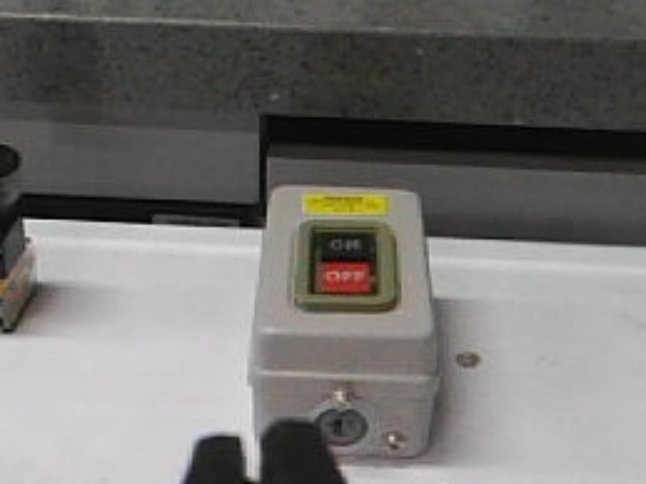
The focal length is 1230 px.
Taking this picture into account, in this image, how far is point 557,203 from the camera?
535mm

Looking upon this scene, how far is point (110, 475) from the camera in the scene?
1.288 ft

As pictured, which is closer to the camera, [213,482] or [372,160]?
[213,482]

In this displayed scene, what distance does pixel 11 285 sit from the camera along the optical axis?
0.46 m

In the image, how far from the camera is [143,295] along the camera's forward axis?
1.600 ft

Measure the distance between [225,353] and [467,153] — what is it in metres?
0.14

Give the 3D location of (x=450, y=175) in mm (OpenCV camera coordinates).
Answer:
(54, -29, 531)

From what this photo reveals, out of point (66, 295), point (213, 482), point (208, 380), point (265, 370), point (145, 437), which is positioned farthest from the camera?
point (66, 295)

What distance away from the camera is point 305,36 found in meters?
0.49

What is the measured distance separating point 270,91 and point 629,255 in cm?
16.8

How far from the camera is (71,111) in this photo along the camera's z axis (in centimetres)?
51.2

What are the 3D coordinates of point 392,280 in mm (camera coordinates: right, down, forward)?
(22, 12, 400)

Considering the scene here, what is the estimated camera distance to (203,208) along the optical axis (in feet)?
1.80

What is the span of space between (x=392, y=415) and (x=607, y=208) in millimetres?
189

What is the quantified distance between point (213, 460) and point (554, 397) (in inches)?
13.63

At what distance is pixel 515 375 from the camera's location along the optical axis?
449mm

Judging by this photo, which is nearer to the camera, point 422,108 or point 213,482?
point 213,482

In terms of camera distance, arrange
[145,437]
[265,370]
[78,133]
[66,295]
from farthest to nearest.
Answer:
1. [78,133]
2. [66,295]
3. [145,437]
4. [265,370]

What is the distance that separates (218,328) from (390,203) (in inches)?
3.23

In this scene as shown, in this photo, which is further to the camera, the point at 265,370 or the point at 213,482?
the point at 265,370

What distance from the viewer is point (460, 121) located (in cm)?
50.3

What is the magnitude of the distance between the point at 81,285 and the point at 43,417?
8.6 cm

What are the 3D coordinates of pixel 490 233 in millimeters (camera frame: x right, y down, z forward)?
(73, -4, 544)
